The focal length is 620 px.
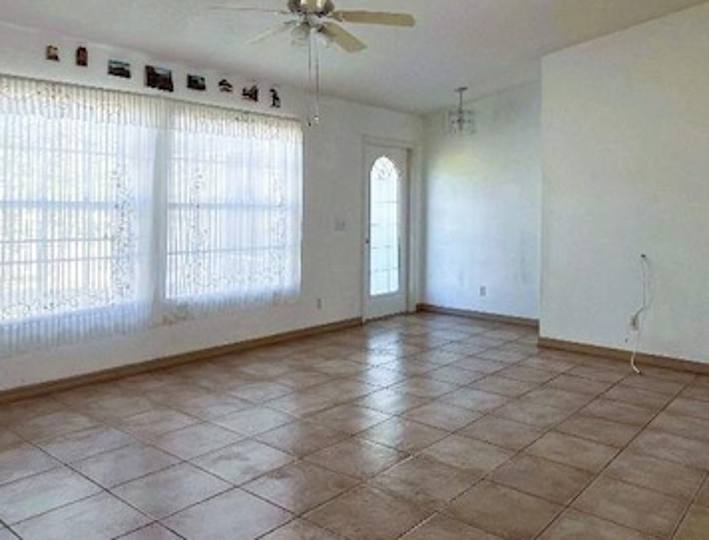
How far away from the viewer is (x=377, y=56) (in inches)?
209

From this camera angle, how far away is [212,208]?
559 centimetres

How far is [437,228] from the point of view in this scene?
787 centimetres

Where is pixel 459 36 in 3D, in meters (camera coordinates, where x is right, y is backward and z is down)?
(0.89, -4.99, -1.97)

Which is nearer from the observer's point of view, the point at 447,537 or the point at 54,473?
the point at 447,537

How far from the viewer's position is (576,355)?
5.67 metres

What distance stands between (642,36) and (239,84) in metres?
3.63

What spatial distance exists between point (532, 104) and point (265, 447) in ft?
16.0

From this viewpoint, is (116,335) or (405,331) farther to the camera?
(405,331)

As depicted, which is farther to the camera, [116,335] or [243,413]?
[116,335]

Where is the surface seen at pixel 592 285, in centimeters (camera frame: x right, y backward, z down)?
(218, -559, 13)

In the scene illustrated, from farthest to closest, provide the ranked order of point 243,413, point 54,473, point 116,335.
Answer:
1. point 116,335
2. point 243,413
3. point 54,473

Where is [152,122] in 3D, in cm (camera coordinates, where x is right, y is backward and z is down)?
(-164, -506, -122)

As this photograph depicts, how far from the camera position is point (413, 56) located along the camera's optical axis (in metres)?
5.40

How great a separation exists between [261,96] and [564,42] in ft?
9.50

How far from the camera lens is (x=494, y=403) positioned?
436 centimetres

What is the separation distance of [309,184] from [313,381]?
7.67 feet

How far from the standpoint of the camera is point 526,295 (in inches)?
277

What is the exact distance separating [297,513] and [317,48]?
11.9 ft

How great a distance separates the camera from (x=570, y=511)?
286 centimetres

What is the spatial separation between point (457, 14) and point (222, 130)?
2.35 meters

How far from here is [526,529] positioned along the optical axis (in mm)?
2728

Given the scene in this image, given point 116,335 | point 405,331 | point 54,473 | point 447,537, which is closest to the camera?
point 447,537
